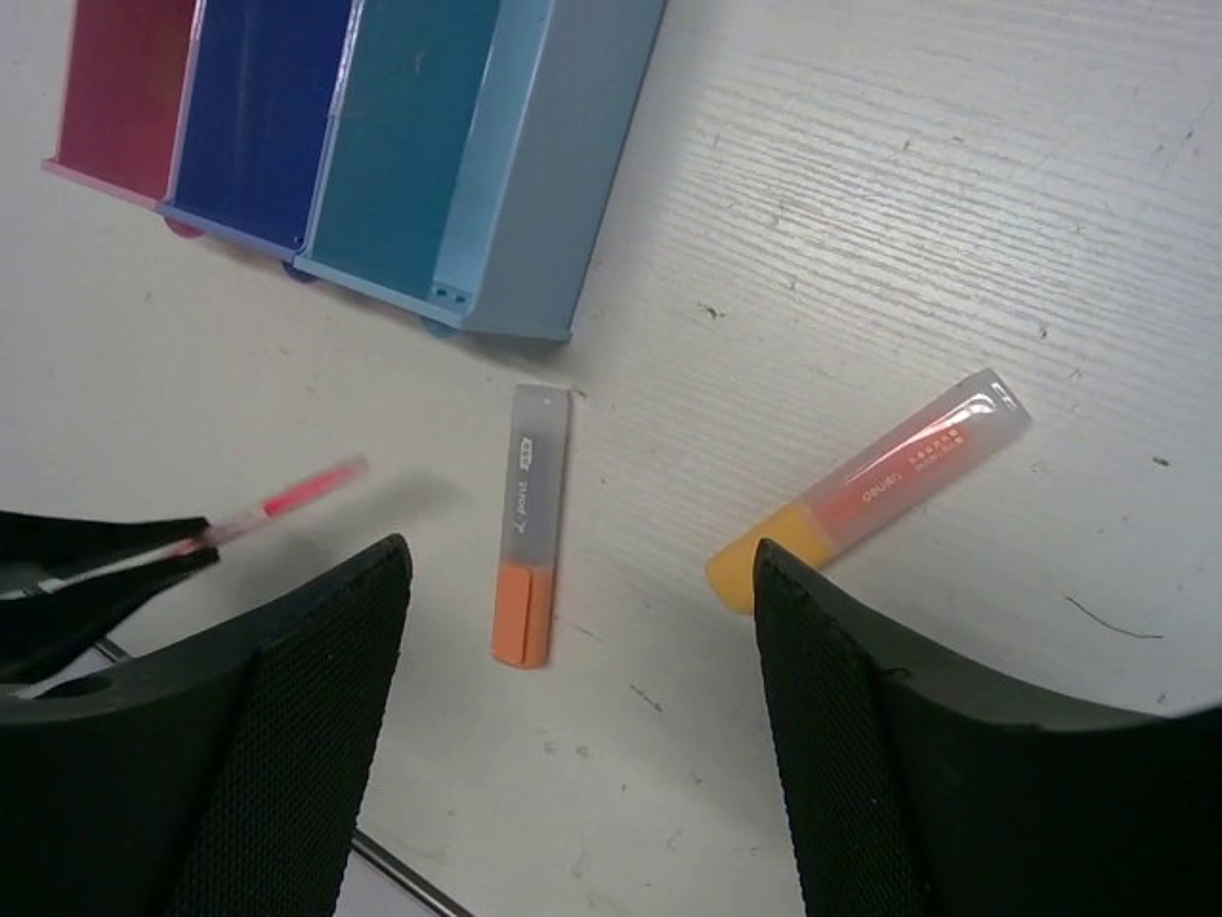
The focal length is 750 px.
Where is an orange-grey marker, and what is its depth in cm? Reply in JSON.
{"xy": [541, 405], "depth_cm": 29.7}
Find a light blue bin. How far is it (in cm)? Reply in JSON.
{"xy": [482, 115], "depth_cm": 30.4}
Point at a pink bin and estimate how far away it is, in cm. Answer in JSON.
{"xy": [128, 56], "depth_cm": 32.3}
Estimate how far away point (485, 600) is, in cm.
32.8
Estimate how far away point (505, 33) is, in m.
0.297
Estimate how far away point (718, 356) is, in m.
0.277
